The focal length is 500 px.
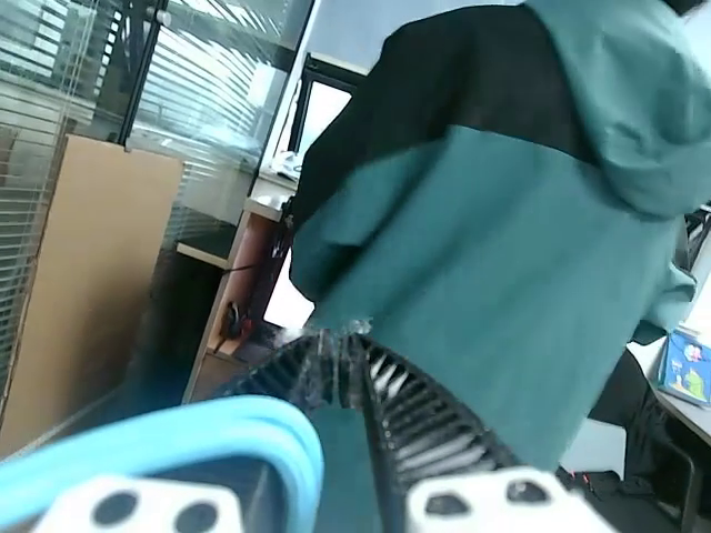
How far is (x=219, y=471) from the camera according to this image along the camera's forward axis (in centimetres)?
8.5

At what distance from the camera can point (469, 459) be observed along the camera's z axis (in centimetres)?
8.8

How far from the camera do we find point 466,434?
0.09m

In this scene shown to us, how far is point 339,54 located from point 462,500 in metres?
2.37

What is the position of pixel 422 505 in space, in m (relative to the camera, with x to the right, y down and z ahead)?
(0.008, 0.035, 0.073)

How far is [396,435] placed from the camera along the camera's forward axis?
0.09 meters

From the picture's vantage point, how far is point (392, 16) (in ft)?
7.12

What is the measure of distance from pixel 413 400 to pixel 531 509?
0.04 meters

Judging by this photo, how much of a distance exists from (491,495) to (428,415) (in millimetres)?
26

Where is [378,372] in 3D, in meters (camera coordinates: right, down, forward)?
(0.003, 0.024, 0.115)

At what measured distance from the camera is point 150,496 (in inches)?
2.88

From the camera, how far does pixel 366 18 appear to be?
2.19 m

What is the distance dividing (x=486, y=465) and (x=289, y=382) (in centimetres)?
4.7

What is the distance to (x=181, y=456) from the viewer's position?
83 mm

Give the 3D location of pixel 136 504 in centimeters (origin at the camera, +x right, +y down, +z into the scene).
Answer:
(-3.3, 3.4, 7.2)

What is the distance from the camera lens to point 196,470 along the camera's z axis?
0.276 feet

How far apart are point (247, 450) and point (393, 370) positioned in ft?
0.13
